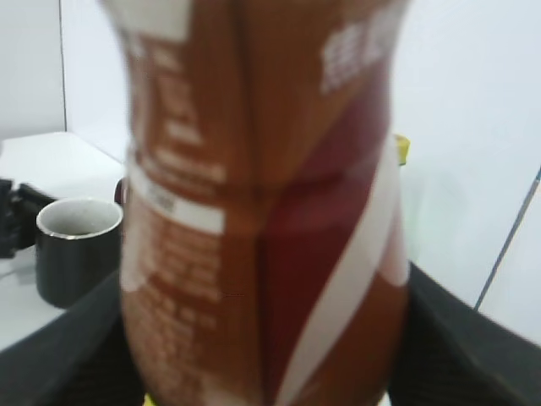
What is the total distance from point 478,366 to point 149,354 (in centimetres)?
5.3

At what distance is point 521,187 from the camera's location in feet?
1.357

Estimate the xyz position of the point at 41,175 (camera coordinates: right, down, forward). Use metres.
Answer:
(-0.399, -0.021, 0.723)

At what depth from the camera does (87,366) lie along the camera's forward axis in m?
0.069

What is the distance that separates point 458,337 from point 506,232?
16.42 inches

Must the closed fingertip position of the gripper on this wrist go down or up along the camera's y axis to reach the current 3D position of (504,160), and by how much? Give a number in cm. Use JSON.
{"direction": "up", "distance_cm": 5.3}

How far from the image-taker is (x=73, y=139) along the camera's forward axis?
871 millimetres

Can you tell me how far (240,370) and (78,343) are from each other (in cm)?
2.9

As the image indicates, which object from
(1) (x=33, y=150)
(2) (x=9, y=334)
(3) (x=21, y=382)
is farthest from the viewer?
(1) (x=33, y=150)

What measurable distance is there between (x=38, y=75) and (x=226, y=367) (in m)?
0.909

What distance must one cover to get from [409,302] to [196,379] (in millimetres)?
45

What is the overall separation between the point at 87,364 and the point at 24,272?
1.672 feet

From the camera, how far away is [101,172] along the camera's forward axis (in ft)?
2.495

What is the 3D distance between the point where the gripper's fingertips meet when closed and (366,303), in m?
0.049

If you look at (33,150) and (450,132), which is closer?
(450,132)

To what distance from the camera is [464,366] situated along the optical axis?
0.209 ft

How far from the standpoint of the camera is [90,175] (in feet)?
2.437

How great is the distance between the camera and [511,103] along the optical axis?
16.00 inches

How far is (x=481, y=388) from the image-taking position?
0.190 ft

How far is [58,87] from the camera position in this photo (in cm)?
85.3

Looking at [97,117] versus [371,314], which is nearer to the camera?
[371,314]

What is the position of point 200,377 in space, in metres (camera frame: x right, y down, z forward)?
(-0.012, 0.031, 0.068)

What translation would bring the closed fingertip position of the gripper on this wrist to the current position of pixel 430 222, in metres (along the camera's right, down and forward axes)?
(0.184, 0.014, 0.362)

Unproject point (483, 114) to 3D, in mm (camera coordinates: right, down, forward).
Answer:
(214, -74, 425)

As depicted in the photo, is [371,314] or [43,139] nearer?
[371,314]

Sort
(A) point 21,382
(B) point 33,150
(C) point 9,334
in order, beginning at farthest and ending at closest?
(B) point 33,150, (C) point 9,334, (A) point 21,382

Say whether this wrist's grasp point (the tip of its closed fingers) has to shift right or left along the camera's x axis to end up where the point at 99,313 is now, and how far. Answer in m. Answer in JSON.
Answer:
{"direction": "left", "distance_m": 0.033}
